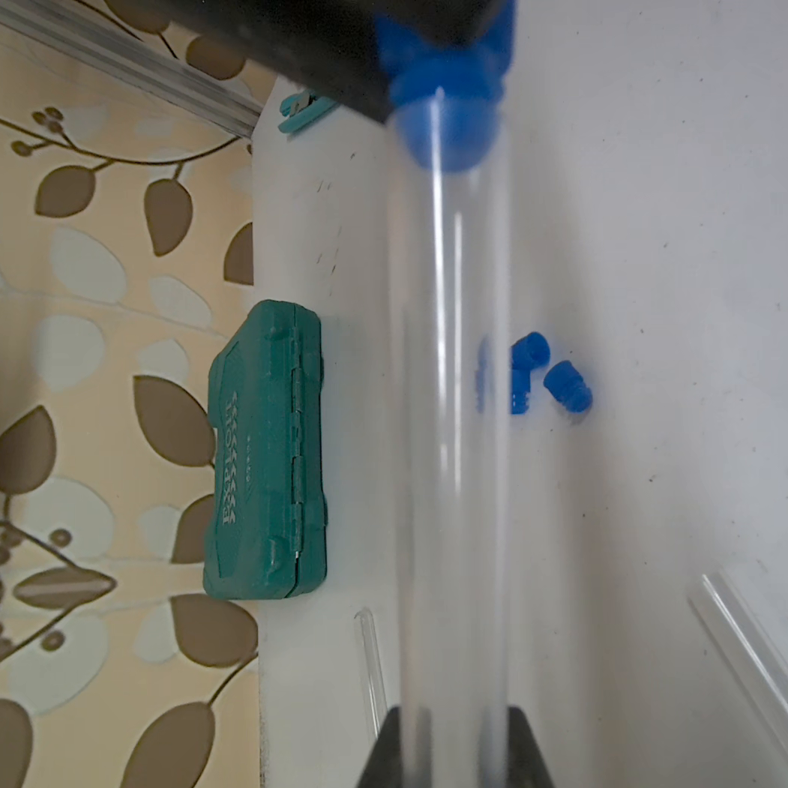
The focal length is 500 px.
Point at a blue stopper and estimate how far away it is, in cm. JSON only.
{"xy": [566, 385], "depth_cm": 22.9}
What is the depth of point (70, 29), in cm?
59.2
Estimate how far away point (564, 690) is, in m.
0.230
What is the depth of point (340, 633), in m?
0.399
